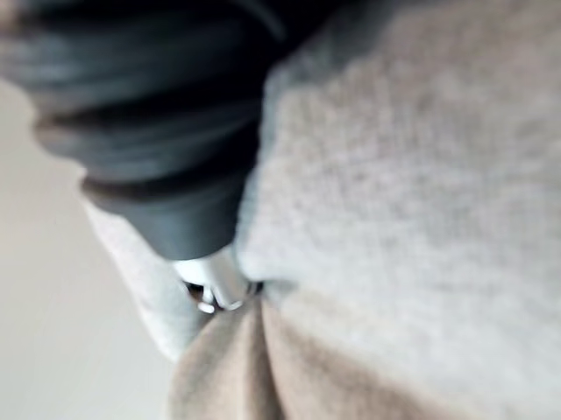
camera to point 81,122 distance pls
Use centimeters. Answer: 5.2
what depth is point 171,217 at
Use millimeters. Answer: 62
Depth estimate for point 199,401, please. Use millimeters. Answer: 80
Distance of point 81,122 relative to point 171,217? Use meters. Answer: 0.025
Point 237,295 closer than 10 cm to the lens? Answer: yep
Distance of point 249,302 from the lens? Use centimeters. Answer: 8.0
